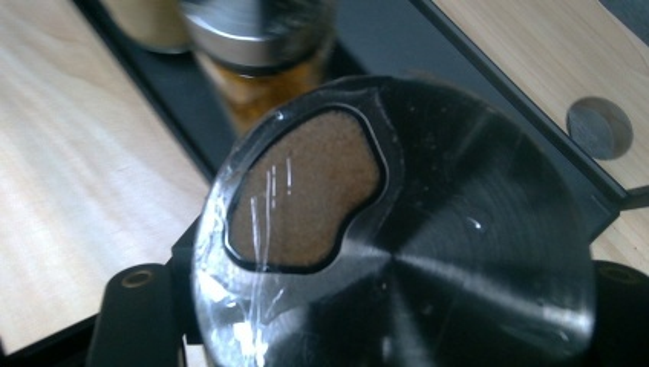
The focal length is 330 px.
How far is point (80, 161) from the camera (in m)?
0.220
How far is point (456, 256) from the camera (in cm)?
6.6
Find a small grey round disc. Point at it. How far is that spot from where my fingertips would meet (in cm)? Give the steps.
Where the fingertips would meet: pixel (350, 209), depth ≈ 11.2 cm
Small grey round disc: pixel (599, 129), depth ≈ 25.3 cm
Ahead = object depth - fingertip depth = 25.3 - 11.2 = 14.1 cm
Right of the fingertips ≈ 20.3 cm
Down from the fingertips ≈ -5.1 cm
Distance = √(ahead² + right² + down²) = √(14.1² + 20.3² + (-5.1)²) = 25.2 cm
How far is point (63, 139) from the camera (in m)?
0.222
